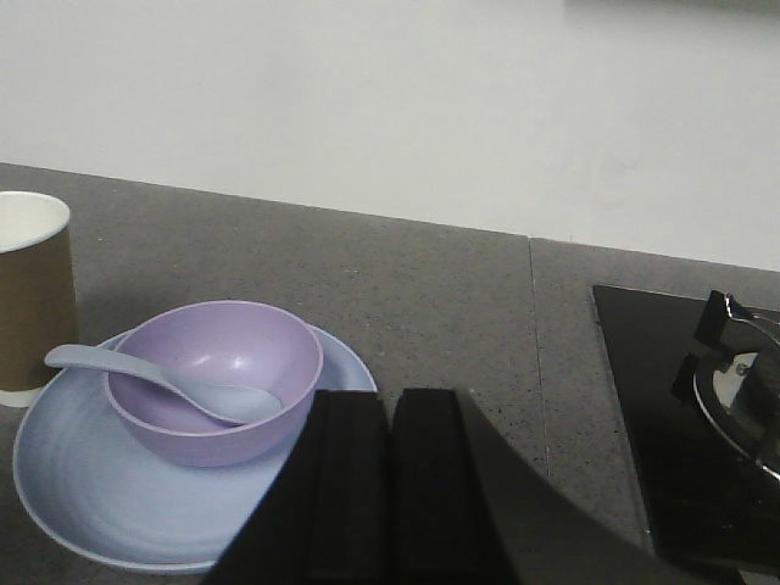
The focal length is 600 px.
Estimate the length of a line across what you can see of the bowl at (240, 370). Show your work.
Actual size ≈ 13.0 cm
Endpoints: (123, 421), (317, 338)
Apparent size = √((317 − 123)² + (421 − 338)²) = 211 px
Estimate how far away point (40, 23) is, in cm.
69.9
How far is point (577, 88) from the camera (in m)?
0.637
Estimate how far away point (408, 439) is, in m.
0.095
